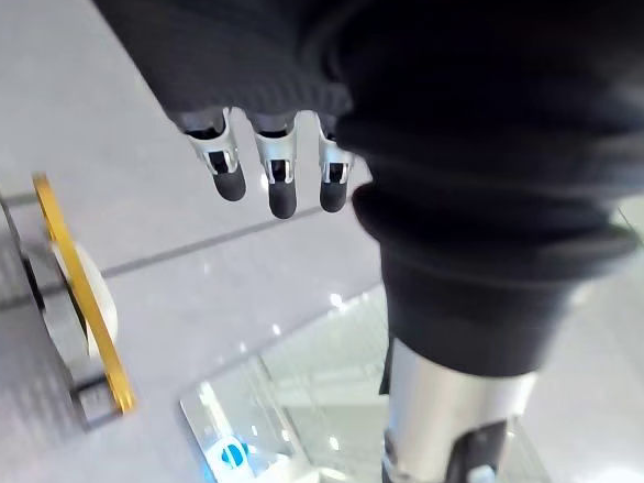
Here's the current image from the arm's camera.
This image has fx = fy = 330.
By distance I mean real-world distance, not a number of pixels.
Report the point-to-point distance between pixel column 477, row 242 and pixel column 409, row 474.
Answer: 99 millimeters.
Report the point-to-point distance between pixel column 47, row 1 and pixel column 630, row 357.
Answer: 1545 millimeters.
Report the point-to-point distance between pixel column 139, row 475 and pixel column 31, row 95.
Answer: 567 millimeters.
Figure out whether pixel column 139, row 475 or pixel column 630, row 357 is nearer the camera.
Answer: Pixel column 139, row 475.
What's the camera depth reading for pixel column 409, row 474?
Answer: 114 millimeters.
What's the distance to pixel column 31, row 95 from the camera position?
Answer: 512 millimeters.
How far is pixel column 477, row 242 from where the picture was taken?
Answer: 57 millimeters.
